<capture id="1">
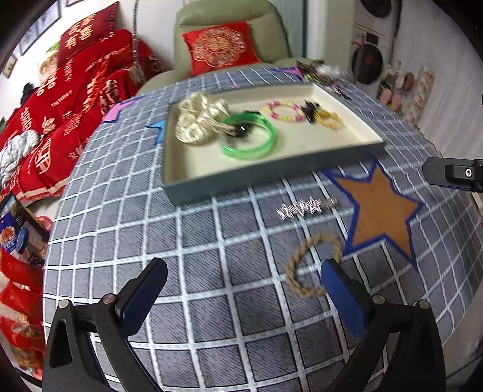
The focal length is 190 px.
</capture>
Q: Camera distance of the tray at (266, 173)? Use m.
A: 0.185 m
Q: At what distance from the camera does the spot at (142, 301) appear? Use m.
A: 0.072 m
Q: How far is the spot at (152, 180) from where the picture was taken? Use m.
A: 0.217 m
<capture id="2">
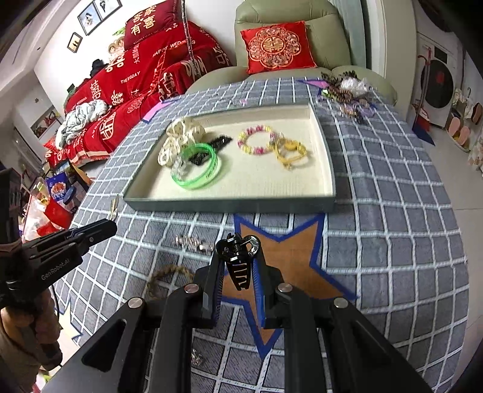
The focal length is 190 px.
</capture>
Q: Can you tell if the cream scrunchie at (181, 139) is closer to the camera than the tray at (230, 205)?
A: No
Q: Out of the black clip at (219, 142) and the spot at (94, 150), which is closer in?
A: The black clip at (219, 142)
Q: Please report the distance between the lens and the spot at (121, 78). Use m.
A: 1.304 m
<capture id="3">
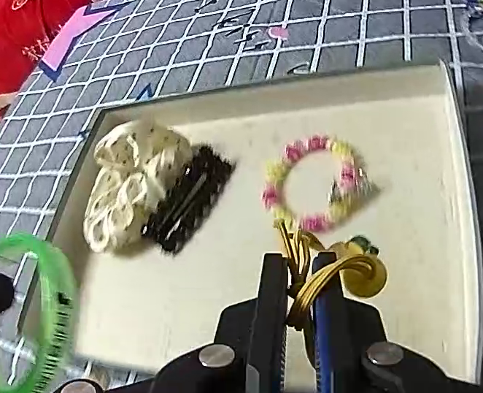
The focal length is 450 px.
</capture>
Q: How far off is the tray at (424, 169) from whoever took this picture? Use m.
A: 0.269 m
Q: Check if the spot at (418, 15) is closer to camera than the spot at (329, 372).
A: No
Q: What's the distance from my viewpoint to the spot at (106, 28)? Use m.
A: 0.566 m
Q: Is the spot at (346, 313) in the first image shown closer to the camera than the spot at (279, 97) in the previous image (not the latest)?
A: Yes
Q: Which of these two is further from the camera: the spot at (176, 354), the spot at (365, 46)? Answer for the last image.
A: The spot at (365, 46)
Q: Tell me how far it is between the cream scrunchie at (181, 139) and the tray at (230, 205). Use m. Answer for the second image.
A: 0.170 m
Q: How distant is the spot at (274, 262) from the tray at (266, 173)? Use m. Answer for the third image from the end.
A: 0.087 m
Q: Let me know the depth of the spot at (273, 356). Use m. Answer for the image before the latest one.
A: 0.127 m
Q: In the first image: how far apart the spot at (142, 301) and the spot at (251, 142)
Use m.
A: 0.219 m
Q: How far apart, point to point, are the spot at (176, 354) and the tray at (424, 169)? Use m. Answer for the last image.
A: 0.196 m
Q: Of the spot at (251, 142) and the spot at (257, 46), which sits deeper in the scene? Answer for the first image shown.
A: The spot at (257, 46)
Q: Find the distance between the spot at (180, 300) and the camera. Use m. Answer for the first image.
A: 0.136 m
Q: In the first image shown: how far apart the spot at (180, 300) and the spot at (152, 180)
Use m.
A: 0.152 m
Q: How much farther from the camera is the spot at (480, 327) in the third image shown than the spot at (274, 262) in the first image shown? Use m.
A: 0.027 m
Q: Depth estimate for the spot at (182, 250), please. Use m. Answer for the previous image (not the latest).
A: 0.214 m
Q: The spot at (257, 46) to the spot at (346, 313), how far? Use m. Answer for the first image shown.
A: 1.322 m
